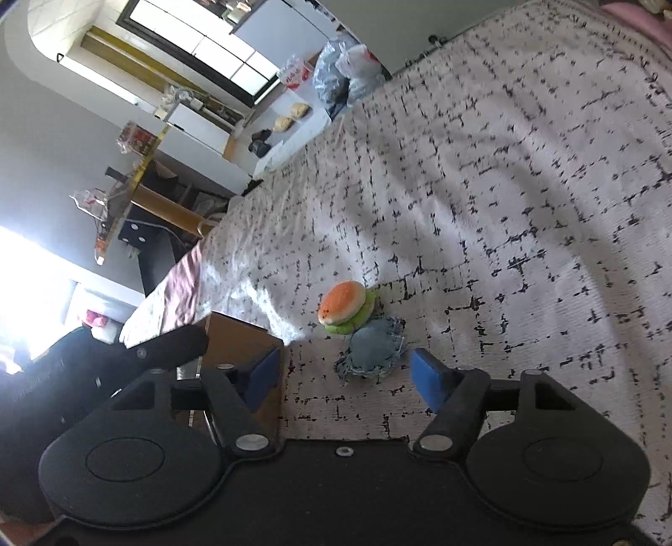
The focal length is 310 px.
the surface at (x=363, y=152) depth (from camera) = 0.390 metres
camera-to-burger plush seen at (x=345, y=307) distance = 0.263 metres
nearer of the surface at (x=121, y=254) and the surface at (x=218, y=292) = The surface at (x=218, y=292)
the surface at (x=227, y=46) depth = 2.235 metres
